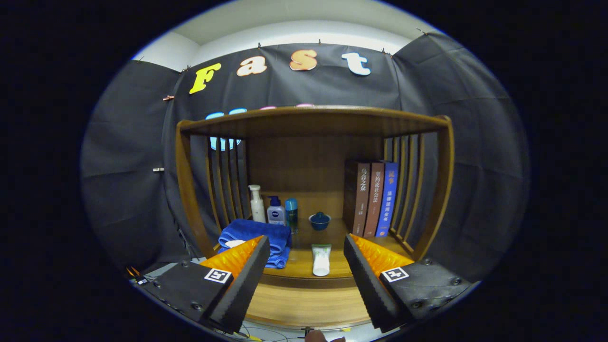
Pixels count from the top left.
Prompt: distance from camera to point (262, 105)? A rough figure will do. Don't use digits.
Response: Eighty-five centimetres.

Prompt: What depth would a depth sensor at the camera report for point (362, 247)? A rough figure will do. Don't use digits.
Response: Eleven centimetres.

Prompt: Camera-to-blue towel at pixel (260, 229) range? A rough figure will do. Don't use digits.
Response: Thirty-nine centimetres.

Prompt: Judging from the image, how far is point (207, 131) from the blue towel at pixel (260, 229)? A rough figure will do. Don't use digits.
Response: Thirty-two centimetres.

Prompt: Does the camera see point (321, 233) from a shorter distance than point (432, 119)? True or false?
Response: False.

Prompt: Which is at a greater distance from the camera, point (213, 232) or point (307, 291)?
Response: Point (213, 232).

